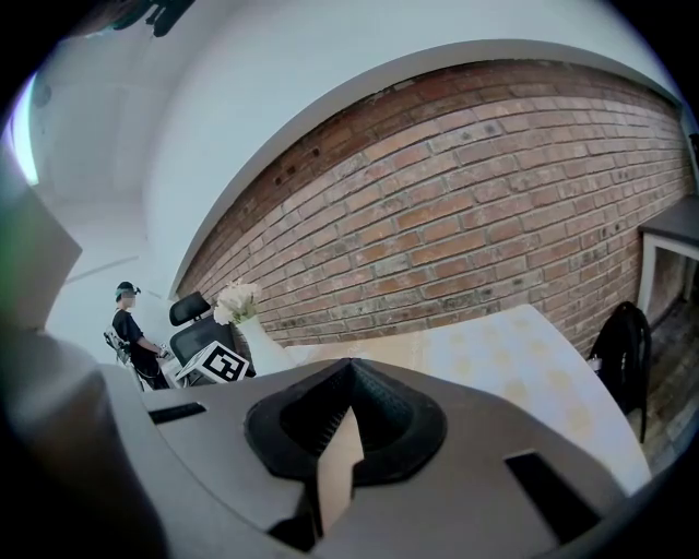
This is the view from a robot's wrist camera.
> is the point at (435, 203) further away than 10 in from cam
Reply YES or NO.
YES
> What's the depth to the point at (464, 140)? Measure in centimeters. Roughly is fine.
Depth: 34 cm.
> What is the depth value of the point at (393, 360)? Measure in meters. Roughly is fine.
0.35 m, roughly.
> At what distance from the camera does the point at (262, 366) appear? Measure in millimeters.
The point at (262, 366) sits about 356 mm away.
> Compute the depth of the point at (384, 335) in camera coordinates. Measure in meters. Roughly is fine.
About 0.63 m from the camera.
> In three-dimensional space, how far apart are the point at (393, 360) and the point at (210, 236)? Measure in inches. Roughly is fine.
~49 in
